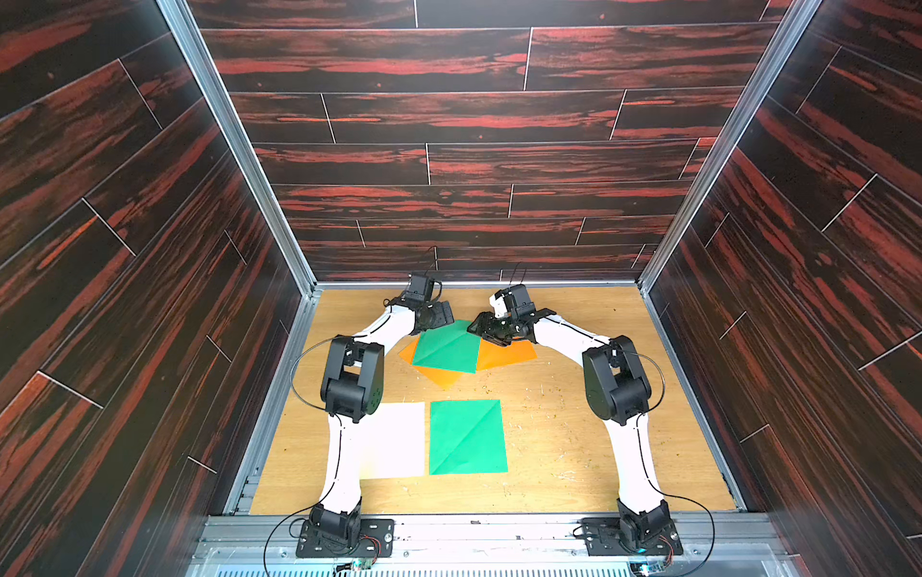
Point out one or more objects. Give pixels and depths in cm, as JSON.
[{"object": "aluminium front frame rail", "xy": [264, 545], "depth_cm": 68.6}, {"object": "aluminium left base rail", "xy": [240, 501], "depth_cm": 82.2}]
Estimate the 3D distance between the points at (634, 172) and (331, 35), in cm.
78.1
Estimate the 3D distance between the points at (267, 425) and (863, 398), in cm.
124.9
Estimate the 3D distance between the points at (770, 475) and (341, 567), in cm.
93.6
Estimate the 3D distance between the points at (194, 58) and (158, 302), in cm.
50.8
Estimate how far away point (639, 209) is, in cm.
102.6
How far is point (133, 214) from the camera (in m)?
0.601
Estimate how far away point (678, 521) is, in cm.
78.1
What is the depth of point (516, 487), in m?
0.823
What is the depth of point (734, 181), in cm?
86.5
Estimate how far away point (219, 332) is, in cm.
81.9
